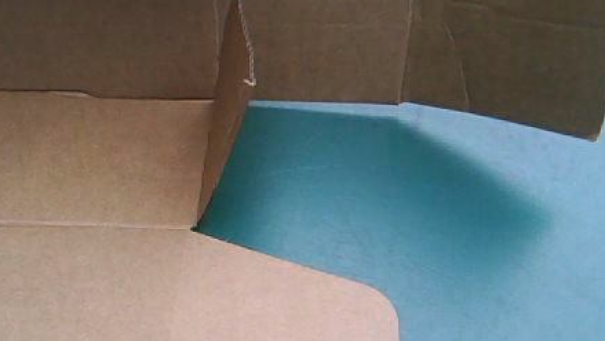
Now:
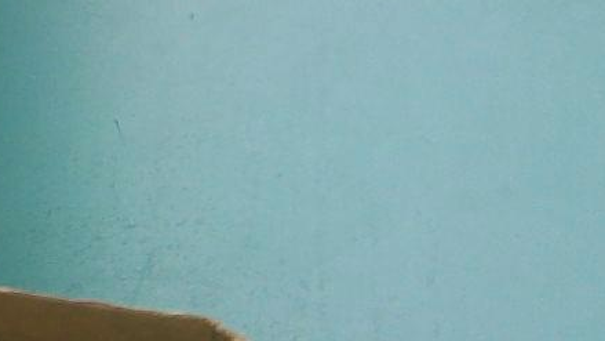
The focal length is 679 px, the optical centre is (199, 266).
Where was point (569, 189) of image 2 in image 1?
out of view
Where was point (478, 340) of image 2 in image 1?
out of view
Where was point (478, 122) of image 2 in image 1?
out of view
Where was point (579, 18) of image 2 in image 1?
out of view
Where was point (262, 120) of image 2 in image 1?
out of view
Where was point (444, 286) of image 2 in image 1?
out of view
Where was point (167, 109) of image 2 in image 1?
out of view
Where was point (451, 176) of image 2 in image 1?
out of view
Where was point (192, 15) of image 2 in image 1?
out of view
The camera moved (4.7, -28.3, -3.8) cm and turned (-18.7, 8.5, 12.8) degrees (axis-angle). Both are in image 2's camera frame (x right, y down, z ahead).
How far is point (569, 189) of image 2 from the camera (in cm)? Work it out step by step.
Same point in image 1: out of view, so can't triangulate
Depth by eye ≈ 40.2 cm
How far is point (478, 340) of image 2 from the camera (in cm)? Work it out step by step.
Same point in image 1: out of view, so can't triangulate
Depth by eye ≈ 37.5 cm
